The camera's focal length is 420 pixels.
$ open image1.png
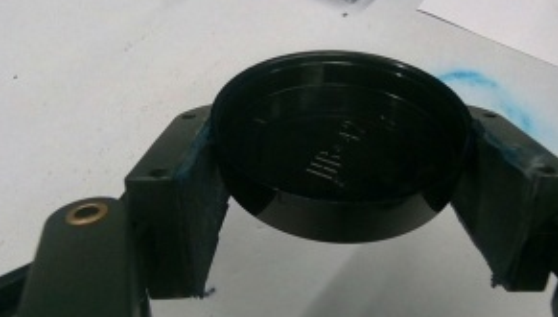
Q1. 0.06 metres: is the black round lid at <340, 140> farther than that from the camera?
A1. yes

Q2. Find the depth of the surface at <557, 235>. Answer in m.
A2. I'd say 0.074 metres.

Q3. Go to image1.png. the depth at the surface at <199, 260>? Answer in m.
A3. Depth: 0.085 metres.

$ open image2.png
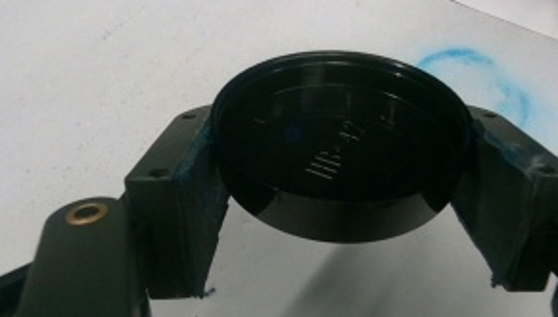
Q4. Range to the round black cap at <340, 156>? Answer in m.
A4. It's about 0.103 metres away.

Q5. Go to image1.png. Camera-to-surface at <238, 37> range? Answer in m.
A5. It's 0.212 metres away.

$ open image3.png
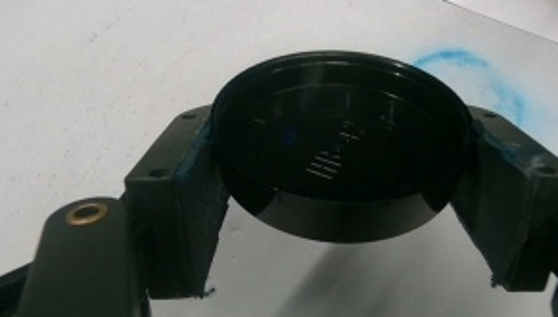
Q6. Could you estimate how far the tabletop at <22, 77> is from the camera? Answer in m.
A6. About 0.201 metres.

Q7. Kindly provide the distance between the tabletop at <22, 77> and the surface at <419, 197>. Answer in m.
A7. Looks like 0.195 metres.

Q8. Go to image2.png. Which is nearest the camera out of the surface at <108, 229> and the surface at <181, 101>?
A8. The surface at <108, 229> is closer to the camera.

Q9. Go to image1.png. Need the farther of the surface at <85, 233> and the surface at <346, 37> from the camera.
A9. The surface at <346, 37> is deeper.

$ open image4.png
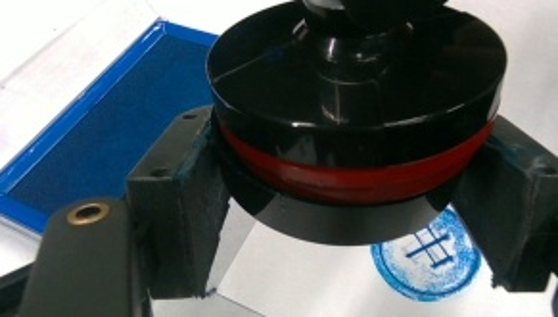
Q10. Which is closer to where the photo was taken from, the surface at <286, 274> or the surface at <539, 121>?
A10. It looks like the surface at <286, 274> is nearer.

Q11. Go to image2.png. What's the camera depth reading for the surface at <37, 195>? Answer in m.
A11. It's 0.170 metres away.

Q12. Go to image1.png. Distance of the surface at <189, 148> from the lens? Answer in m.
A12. About 0.087 metres from the camera.

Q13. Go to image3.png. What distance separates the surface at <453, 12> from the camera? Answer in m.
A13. Depth: 0.178 metres.

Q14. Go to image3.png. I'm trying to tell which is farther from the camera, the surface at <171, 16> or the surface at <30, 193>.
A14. The surface at <171, 16> is farther.

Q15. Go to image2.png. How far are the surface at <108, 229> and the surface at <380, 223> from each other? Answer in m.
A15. ~0.049 metres

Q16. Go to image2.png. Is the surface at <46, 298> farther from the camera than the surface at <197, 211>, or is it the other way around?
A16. The surface at <197, 211> is further away.

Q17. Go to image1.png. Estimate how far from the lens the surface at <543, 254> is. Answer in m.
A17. I'd say 0.076 metres.

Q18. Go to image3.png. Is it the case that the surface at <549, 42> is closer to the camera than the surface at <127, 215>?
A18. no

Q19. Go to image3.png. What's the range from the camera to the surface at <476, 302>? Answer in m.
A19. It's about 0.120 metres away.

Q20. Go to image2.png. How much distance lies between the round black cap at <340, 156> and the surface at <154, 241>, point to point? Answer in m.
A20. Around 0.048 metres.

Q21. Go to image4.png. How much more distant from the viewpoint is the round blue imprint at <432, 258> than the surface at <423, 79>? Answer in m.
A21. The gap is 0.087 metres.

